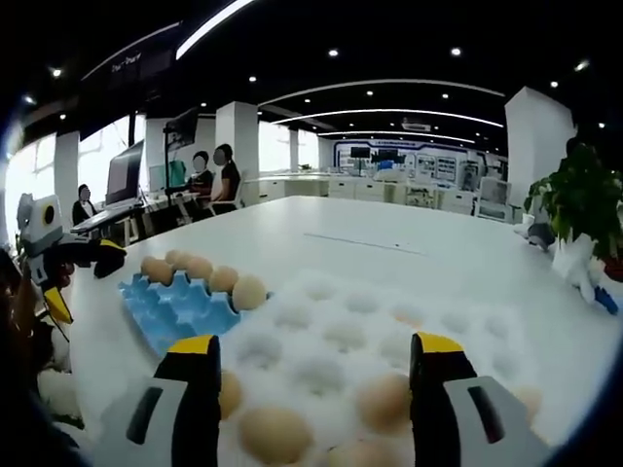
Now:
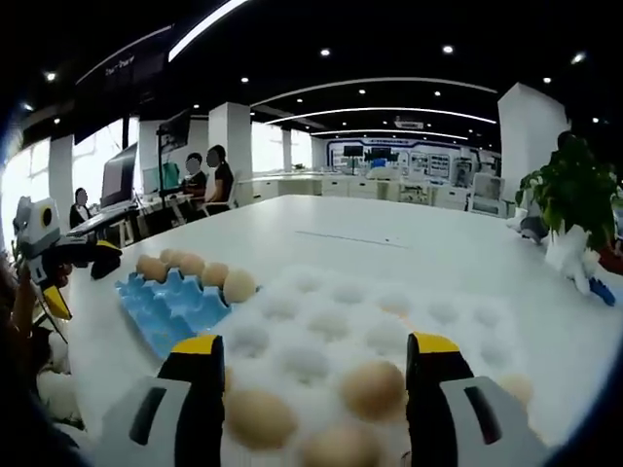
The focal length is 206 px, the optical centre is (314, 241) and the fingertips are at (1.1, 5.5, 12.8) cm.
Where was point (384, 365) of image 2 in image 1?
[398, 377]
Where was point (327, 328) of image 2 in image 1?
[342, 338]
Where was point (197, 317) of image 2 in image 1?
[204, 324]
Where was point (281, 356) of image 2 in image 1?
[295, 367]
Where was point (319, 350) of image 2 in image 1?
[334, 361]
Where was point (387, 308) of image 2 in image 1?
[401, 318]
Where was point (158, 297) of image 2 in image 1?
[163, 301]
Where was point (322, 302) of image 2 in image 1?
[336, 310]
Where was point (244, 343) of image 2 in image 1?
[256, 353]
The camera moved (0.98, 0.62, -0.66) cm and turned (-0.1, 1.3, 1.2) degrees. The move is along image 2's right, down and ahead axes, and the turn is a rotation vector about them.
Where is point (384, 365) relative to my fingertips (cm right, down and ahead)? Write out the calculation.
Same point in image 1: (398, 377)
Lens distortion: too large to triangulate
Estimated depth ≈ 11.1 cm
Right of the camera ≈ 4.5 cm
Down from the camera ≈ 8.1 cm
From the fingertips = (right, down, depth) − fingertips = (4.5, 8.1, 11.1) − (1.1, 5.5, 12.8) = (3.4, 2.6, -1.7) cm
Would closing now pinch that exact spot? no
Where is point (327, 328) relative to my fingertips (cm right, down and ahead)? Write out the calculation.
Same point in image 1: (342, 338)
Lens distortion: too large to triangulate
Estimated depth ≈ 17.3 cm
Right of the camera ≈ 1.1 cm
Down from the camera ≈ 7.8 cm
From the fingertips = (right, down, depth) − fingertips = (1.1, 7.8, 17.3) − (1.1, 5.5, 12.8) = (0.0, 2.3, 4.5) cm
Would closing now pinch that exact spot? no
